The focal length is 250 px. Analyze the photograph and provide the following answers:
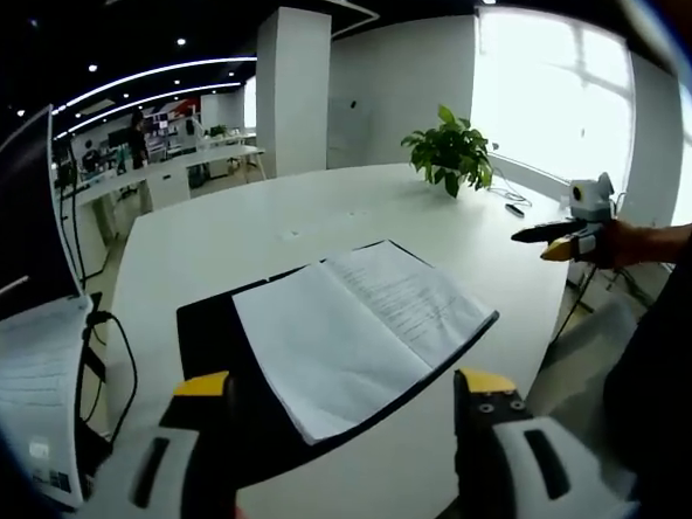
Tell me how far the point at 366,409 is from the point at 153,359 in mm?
317

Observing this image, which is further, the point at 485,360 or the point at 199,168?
the point at 199,168

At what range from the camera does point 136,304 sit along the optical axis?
35.5cm

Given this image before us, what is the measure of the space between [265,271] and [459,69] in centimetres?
281.8

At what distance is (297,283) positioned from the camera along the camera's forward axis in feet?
1.431

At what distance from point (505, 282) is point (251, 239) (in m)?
0.612

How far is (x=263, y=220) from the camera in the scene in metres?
0.679

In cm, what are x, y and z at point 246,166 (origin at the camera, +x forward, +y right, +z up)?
(439.1, -199.1, 186.4)

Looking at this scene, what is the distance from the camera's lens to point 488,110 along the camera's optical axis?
1.853 m

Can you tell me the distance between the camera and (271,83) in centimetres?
220.0

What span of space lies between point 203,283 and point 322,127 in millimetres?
2925

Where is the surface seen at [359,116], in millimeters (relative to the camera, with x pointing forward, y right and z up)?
(3006, 189, 1989)

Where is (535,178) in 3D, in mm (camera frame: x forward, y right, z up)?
(1723, 1798, 776)

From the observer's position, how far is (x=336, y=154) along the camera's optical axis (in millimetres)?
3634

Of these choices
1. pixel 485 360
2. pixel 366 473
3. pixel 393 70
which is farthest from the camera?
pixel 393 70

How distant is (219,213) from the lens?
2.394 ft

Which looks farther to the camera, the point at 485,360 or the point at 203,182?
the point at 203,182

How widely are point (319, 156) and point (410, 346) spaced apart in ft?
10.118

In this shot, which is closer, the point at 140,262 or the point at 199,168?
the point at 140,262

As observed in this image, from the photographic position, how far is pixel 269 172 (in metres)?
2.864

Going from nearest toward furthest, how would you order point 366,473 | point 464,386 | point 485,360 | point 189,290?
point 464,386, point 366,473, point 485,360, point 189,290

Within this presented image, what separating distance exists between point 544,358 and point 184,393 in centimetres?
46.4

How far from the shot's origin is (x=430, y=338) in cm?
33.2
